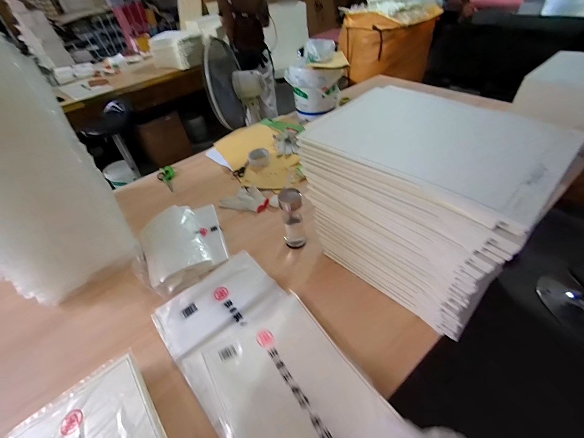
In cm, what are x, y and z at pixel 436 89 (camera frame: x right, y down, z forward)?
(78.0, -69.7, 147.5)

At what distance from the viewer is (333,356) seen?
1.915 feet

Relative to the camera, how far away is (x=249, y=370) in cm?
58.1

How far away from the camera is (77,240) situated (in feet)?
2.46

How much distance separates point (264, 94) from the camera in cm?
240.7

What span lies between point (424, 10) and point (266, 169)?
5.583 ft

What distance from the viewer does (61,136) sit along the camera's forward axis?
23.06 inches

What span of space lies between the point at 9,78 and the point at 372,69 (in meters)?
2.05

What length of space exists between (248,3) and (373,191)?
6.952ft

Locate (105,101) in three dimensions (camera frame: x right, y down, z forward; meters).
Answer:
(-1.389, -0.880, 2.042)

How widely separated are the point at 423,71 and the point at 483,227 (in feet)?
7.18

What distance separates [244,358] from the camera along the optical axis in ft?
1.99

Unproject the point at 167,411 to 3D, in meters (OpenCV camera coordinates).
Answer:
(-0.252, 0.390, 0.554)

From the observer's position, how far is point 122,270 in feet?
2.73

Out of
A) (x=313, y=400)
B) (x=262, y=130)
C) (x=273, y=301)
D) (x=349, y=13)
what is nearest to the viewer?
(x=313, y=400)

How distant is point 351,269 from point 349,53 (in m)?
1.90

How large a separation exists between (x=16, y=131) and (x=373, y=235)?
0.75 metres

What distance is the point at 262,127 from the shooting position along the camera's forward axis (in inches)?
52.60

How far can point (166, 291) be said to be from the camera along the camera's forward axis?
0.77 metres

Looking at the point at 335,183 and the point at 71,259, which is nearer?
the point at 335,183

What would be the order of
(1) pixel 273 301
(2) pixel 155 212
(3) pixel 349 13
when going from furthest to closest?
(3) pixel 349 13 > (2) pixel 155 212 > (1) pixel 273 301

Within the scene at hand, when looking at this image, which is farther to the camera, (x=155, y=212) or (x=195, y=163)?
(x=195, y=163)

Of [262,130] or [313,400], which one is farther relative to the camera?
[262,130]
